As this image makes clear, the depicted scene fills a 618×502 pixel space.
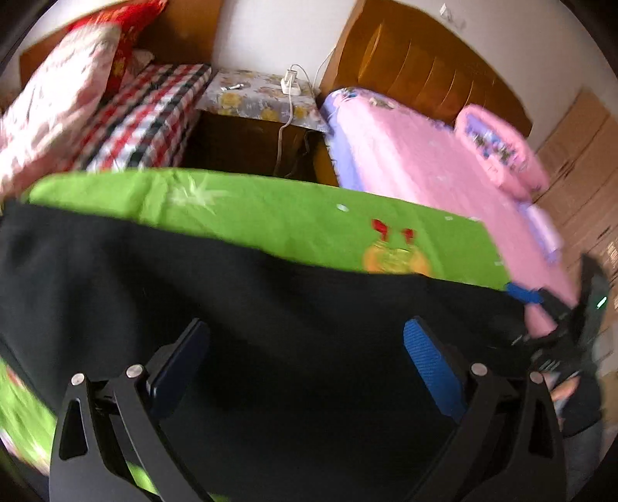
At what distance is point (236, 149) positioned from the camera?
0.98 m

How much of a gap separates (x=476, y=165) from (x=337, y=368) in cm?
125.1

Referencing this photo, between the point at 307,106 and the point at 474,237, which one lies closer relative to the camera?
the point at 474,237

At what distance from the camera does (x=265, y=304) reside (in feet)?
0.58

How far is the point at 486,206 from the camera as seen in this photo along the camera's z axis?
2.322ft

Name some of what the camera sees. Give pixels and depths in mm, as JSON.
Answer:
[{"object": "pink bed", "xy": [425, 170], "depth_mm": 656}, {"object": "nightstand", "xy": [267, 96], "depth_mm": 807}, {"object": "green sheet", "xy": [270, 208], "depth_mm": 241}, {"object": "rolled pink quilt", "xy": [498, 146], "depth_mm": 842}]

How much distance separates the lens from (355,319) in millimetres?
195

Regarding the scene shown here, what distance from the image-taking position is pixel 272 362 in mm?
158

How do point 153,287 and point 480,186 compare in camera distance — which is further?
point 480,186

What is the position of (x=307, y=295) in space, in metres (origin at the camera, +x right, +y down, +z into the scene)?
(-0.001, 0.034, 0.196)

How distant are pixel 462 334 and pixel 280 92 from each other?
1058 mm

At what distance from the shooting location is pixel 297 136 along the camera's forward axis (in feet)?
3.19

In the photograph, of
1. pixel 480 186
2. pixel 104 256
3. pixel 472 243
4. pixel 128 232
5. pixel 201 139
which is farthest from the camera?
pixel 201 139

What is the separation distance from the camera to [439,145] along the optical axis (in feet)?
2.79

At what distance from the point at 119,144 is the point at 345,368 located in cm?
74.1

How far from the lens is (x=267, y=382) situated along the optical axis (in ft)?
0.49

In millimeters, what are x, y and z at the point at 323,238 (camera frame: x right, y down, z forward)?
(15, -17, 243)

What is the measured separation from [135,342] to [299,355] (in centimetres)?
12.4
